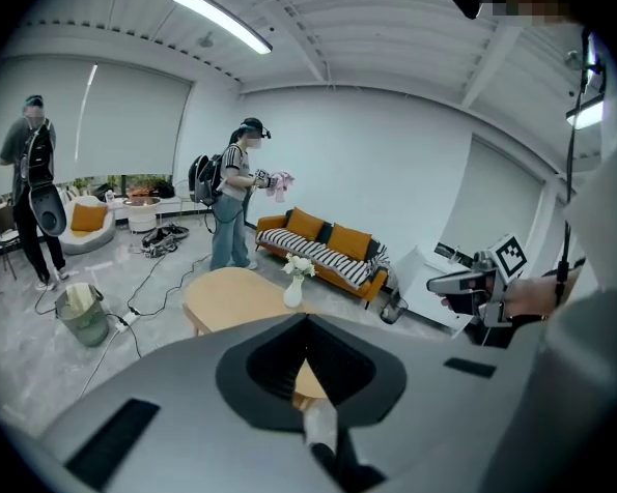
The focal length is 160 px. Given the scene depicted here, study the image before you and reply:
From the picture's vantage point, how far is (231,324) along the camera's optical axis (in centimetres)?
65.3

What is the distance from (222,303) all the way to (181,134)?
3.08 m

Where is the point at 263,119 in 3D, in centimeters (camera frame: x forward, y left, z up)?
(231.3, 80.6, 232.3)

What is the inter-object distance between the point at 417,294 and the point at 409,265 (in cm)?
41.7

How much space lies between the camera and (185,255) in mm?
1616

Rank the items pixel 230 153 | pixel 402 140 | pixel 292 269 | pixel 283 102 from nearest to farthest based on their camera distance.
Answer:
pixel 292 269 < pixel 230 153 < pixel 402 140 < pixel 283 102

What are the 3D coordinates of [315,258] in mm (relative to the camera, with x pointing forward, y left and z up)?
(1753, -81, -134)

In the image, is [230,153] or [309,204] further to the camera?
[309,204]

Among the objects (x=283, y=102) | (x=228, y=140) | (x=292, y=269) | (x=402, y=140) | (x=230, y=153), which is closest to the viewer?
(x=292, y=269)

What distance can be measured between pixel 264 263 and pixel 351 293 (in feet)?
3.87

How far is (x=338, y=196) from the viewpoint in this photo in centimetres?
214.6

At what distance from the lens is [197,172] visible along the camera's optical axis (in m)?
1.04

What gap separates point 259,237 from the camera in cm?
202.4

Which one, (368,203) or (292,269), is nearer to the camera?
(292,269)

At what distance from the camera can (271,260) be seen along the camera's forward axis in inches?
84.45

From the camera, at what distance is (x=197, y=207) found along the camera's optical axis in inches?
109.58

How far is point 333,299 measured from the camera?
5.650ft

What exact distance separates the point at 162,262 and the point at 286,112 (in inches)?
112.61

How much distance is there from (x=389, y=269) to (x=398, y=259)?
628 mm

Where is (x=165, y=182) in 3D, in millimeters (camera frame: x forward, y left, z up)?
(2071, 2552, 1123)

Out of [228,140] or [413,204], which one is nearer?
[413,204]

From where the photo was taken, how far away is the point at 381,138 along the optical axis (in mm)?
1710

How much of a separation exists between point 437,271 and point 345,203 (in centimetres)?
141.8
